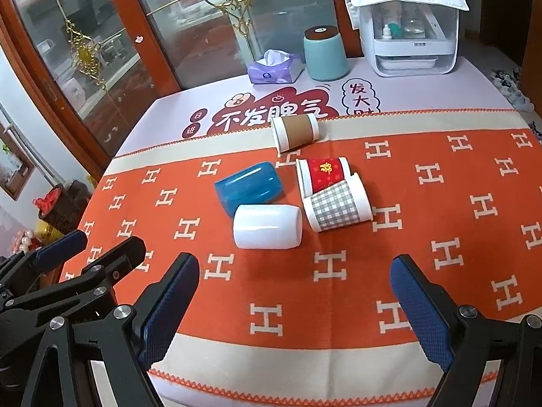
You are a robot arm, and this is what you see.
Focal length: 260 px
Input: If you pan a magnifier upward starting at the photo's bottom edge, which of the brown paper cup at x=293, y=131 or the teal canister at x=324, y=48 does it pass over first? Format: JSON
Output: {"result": "the brown paper cup"}
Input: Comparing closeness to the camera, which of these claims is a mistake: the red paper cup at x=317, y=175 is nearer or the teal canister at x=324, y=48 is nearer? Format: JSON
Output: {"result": "the teal canister is nearer"}
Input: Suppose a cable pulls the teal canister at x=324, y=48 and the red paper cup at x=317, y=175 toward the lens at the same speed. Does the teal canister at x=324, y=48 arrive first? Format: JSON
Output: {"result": "no"}
